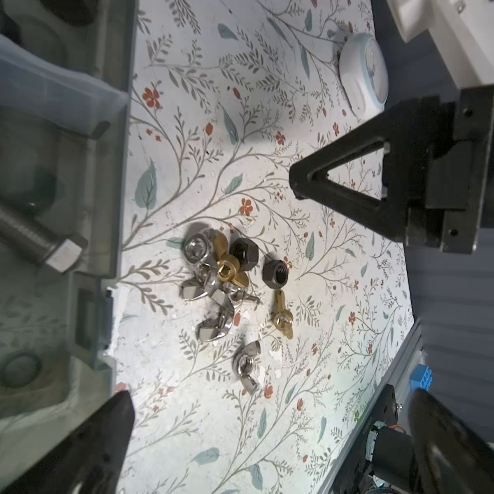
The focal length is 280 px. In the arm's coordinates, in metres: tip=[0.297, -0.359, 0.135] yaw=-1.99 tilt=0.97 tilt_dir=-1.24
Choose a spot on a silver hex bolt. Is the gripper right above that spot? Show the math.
Silver hex bolt: pixel (12, 227)
Going straight down, the gripper lands at: (126, 351)
Error right in the image ≈ -0.060 m
Error up in the image ≈ 0.063 m
Image right, in the arm's axes = (cos(yaw), sin(yaw)) = (cos(-1.99), sin(-1.99)) = (-0.407, -0.913)
Image up, in the arm's axes = (-sin(yaw), cos(yaw)) = (0.913, -0.407)
Move = error right * image right + error up * image up = -0.060 * (-0.407, -0.913) + 0.063 * (0.913, -0.407) = (0.082, 0.029) m
Target = tip + move = (0.297, -0.359) + (0.082, 0.029) = (0.379, -0.330) m
Distance to move = sqrt(0.082^2 + 0.029^2) = 0.087 m
Lined up (within 0.02 m)? 0.087 >= 0.02, so no
